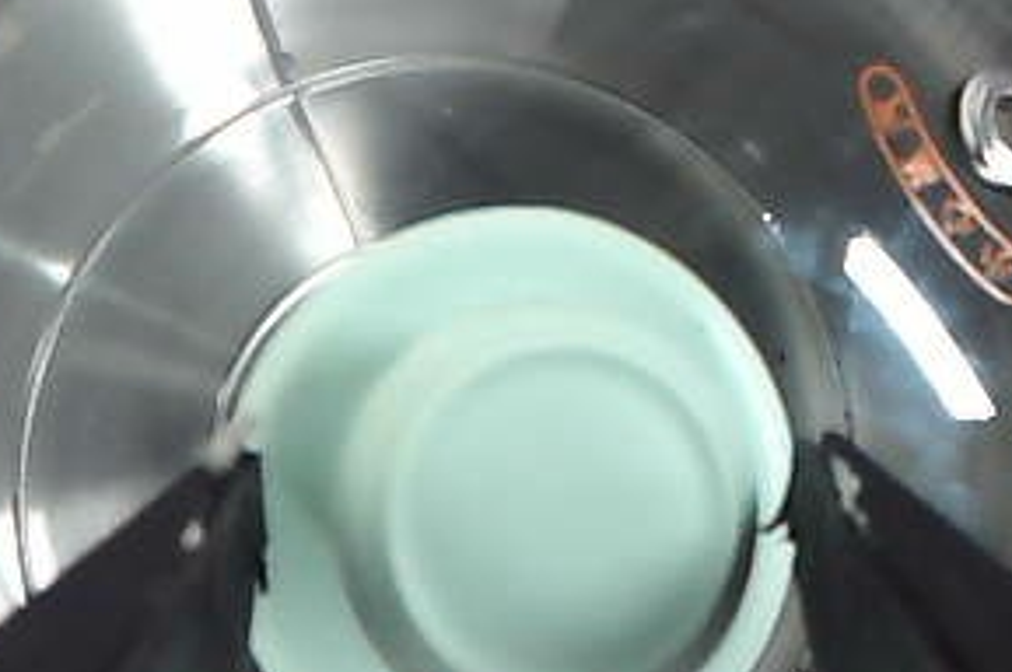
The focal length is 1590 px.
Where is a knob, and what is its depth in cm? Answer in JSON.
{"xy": [530, 498], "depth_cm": 10.5}
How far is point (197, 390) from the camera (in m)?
0.186
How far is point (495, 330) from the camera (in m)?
0.107
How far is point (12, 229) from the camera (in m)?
0.170
